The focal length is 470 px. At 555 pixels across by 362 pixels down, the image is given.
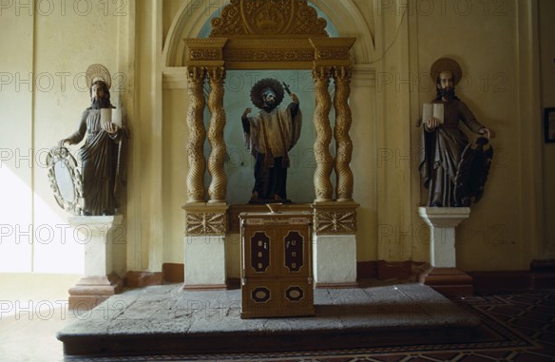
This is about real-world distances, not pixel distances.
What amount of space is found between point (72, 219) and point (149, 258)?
0.97 metres

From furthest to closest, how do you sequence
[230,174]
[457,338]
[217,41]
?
[230,174] → [217,41] → [457,338]

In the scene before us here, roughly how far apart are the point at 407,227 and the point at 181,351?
120 inches

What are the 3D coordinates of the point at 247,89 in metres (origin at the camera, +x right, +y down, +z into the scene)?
(-0.40, -1.22, 6.27)

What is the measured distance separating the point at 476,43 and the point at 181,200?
13.3 feet

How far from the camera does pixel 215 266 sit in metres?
5.17

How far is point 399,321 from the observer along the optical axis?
3.88 metres

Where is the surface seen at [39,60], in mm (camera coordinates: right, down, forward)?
(-2844, -1442, 5594)

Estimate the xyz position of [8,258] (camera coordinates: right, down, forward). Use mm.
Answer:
(-3205, 927, 5576)

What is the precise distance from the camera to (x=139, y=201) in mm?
5503

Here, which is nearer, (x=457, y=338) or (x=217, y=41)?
(x=457, y=338)

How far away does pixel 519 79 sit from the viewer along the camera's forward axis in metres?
5.62

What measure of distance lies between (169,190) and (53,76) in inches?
76.2

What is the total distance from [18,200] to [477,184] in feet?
17.6

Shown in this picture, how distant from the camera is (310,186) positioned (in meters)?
6.34

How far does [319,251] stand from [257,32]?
8.64 feet

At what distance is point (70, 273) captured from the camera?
5559 mm

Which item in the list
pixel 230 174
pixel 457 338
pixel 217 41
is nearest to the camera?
pixel 457 338

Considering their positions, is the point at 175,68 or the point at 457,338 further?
the point at 175,68

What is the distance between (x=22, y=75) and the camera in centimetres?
558

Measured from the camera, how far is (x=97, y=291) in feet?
16.5

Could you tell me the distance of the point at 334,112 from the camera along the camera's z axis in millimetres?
5636
